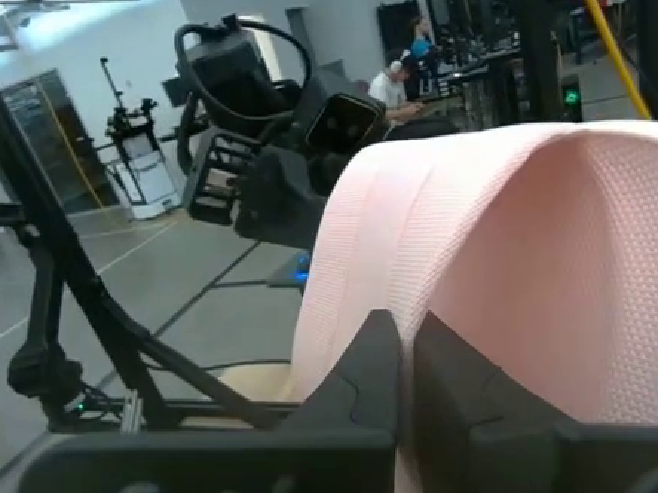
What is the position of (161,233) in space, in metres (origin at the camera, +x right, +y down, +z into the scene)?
(-1.841, -0.139, 5.385)

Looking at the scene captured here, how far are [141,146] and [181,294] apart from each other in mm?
2822

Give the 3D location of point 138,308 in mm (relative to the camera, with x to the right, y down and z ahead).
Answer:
(-1421, 463, 3677)

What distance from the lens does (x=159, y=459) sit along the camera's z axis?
3.5cm

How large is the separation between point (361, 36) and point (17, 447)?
470.6cm

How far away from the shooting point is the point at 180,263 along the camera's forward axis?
14.363ft

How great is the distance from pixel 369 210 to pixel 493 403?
0.065 m

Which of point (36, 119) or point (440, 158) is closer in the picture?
point (440, 158)

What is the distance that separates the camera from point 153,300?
3723 mm

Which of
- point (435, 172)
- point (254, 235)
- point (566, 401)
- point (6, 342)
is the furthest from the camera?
point (6, 342)

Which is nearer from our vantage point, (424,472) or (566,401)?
(424,472)

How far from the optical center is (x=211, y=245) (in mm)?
4601

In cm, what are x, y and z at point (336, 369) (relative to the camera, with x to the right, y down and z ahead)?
(0.1, 1.9, 7.5)

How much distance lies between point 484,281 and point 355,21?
5.593 meters

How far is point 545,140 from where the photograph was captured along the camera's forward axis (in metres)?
0.103

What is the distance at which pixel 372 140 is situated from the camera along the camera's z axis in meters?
0.358

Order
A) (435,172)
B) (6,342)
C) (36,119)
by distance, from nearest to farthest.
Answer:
(435,172) < (6,342) < (36,119)

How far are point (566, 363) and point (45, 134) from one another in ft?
20.388

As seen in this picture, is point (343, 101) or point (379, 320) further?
point (343, 101)

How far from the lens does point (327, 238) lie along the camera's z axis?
0.424 feet

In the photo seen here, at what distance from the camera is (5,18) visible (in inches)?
196.60

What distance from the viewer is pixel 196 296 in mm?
3604

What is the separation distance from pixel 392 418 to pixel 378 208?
0.212ft
